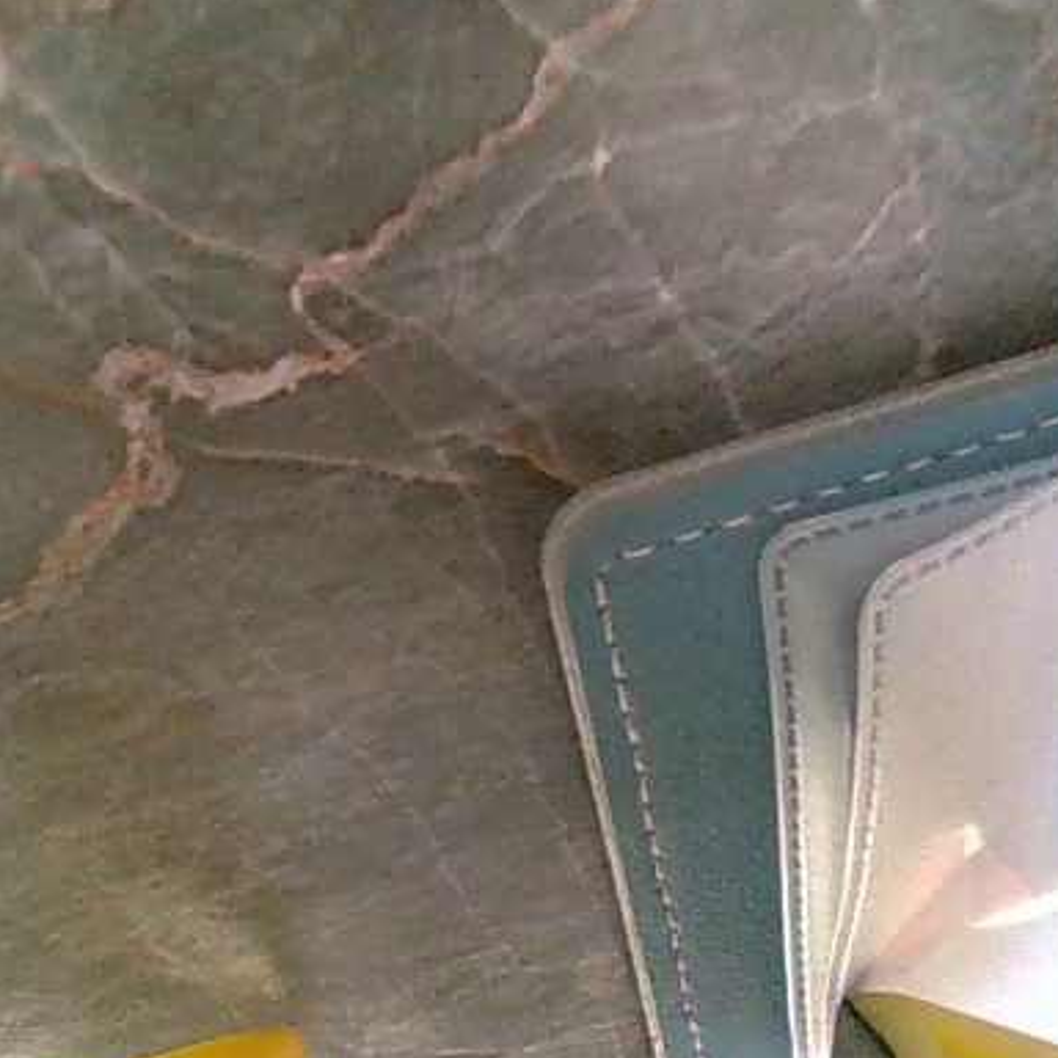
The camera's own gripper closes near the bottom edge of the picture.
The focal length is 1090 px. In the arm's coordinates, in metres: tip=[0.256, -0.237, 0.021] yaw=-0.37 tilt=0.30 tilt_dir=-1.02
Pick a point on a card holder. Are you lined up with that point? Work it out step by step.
Card holder: pixel (706, 814)
Where the gripper would land: (544, 965)
Error right in the picture ~ 0.014 m
Error up in the picture ~ 0.020 m
Picture right, in the arm's axes = (cos(yaw), sin(yaw)) = (cos(-0.37), sin(-0.37)) = (0.932, -0.362)
Picture up, in the arm's axes = (-sin(yaw), cos(yaw)) = (0.362, 0.932)
Move = error right * picture right + error up * picture up = 0.014 * (0.932, -0.362) + 0.020 * (0.362, 0.932) = (0.020, 0.014) m
Goal = tip + move = (0.256, -0.237) + (0.020, 0.014) = (0.276, -0.223) m
Length of the move = sqrt(0.020**2 + 0.014**2) = 0.024 m
Lined up (within 0.02 m)? 0.024 >= 0.02, so no
